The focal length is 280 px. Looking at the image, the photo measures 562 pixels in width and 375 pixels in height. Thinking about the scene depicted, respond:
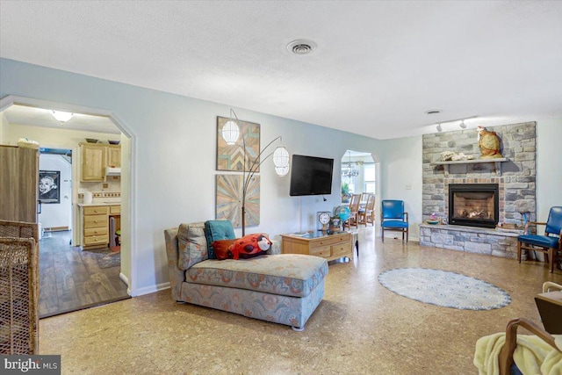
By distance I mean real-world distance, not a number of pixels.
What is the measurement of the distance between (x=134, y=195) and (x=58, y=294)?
1464mm

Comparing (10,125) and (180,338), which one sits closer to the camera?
(180,338)

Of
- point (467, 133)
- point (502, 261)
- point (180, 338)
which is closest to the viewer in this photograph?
point (180, 338)

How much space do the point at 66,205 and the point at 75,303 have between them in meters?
6.69

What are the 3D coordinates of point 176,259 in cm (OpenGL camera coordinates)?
(-113, -77, -305)

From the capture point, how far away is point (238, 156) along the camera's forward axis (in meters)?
4.21

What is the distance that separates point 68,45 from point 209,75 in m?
1.19

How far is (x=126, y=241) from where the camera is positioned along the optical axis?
3631mm

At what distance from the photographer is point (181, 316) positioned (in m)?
2.78

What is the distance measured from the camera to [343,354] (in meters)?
2.16

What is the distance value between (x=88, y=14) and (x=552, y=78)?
435 cm

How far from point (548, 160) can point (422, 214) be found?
237cm

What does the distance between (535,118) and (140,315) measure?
6523mm

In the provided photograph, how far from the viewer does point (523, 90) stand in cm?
340

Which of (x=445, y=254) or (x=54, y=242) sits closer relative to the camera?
(x=445, y=254)

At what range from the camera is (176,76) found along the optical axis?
120 inches

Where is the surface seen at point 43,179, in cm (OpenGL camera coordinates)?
(-673, 22, -807)

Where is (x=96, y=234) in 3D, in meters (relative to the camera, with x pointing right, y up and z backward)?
(-3.69, -0.95, -5.69)

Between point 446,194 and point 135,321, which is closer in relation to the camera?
point 135,321

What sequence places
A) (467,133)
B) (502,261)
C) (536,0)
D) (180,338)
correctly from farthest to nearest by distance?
(467,133)
(502,261)
(180,338)
(536,0)

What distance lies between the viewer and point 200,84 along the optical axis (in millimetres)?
3271

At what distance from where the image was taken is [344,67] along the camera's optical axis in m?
2.77

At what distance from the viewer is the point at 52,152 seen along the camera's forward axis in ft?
26.8
